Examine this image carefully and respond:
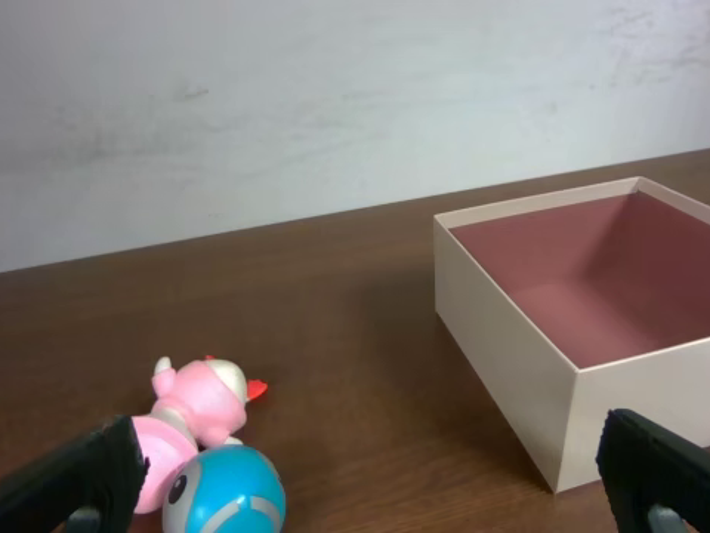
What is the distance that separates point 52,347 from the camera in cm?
44.7

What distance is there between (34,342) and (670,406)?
0.51 meters

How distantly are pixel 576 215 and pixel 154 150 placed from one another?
0.46 metres

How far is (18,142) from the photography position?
0.54m

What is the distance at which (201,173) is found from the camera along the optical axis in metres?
0.59

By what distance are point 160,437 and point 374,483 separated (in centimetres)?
12.5

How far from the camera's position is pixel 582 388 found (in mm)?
231

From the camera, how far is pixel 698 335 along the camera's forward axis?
0.36 m

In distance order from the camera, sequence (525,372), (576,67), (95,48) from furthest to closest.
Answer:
(576,67) > (95,48) > (525,372)

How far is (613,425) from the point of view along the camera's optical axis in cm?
8.9

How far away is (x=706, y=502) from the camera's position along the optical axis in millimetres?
64

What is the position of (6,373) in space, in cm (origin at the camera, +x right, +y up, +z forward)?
(-29.7, -9.2, 41.9)

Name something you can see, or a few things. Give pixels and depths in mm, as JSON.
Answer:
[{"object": "white wall", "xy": [271, 102], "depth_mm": 565}, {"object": "blue ball", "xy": [228, 496], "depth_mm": 223}, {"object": "pink toy", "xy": [190, 407], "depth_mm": 301}]

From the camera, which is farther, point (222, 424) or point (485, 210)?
point (485, 210)

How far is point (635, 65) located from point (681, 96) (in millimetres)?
99

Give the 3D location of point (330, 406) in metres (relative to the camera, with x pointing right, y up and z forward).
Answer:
(-0.017, -0.099, 0.343)

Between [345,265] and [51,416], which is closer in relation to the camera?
[51,416]

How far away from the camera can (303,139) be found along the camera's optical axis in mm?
592
